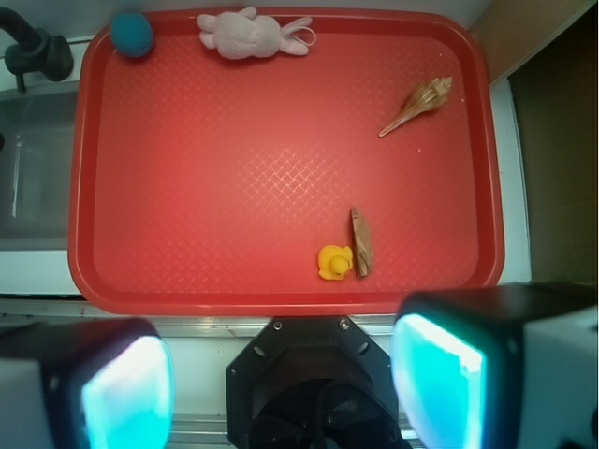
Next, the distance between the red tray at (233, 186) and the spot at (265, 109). It's about 84 millimetres.
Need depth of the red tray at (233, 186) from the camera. About 300 millimetres.
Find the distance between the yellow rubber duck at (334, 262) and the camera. 277 millimetres or so.
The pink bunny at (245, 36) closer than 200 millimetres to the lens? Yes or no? no
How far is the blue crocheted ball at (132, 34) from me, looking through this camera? Somewhere near 278 millimetres.
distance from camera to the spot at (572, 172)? The camera is 256 millimetres from the spot at (572, 172).
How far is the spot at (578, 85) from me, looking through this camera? Depth: 236 millimetres.
